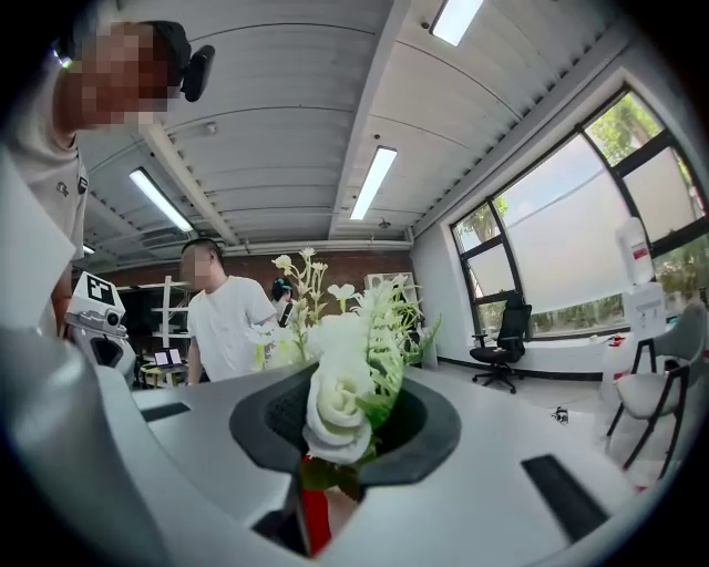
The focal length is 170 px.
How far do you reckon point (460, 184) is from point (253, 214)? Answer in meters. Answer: 3.45 m
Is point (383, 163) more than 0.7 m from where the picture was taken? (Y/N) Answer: Y
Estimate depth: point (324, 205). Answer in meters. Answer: 2.64 m
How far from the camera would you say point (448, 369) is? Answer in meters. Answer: 2.51 m
